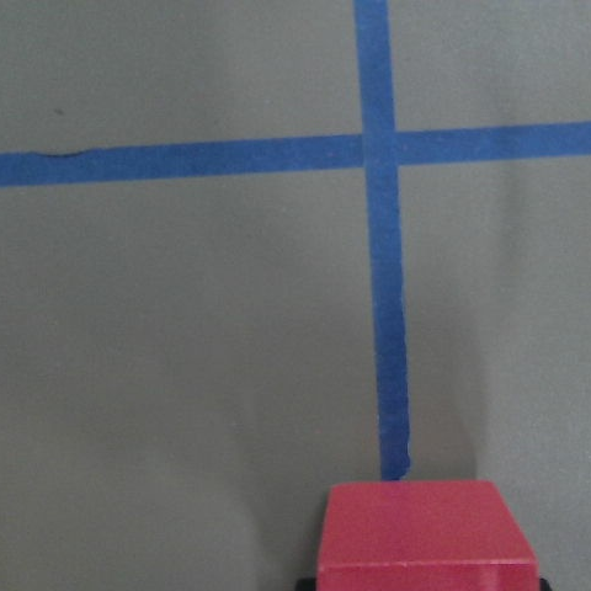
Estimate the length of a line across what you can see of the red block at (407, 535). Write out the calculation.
Real size ~ 5.0 cm
Edges: (323, 535), (522, 535)
Size in the image = 522 - 323 = 199 px
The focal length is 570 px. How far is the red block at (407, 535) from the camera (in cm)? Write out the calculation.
Distance = focal length * real size / size in the image = 570 * 5.0 / 199 = 14.3 cm
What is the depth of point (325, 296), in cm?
17.7
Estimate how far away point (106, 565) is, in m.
0.19
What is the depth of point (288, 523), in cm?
18.5
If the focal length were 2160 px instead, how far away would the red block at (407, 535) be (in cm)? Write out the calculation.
Distance = focal length * real size / size in the image = 2160 * 5.0 / 199 = 54.3 cm
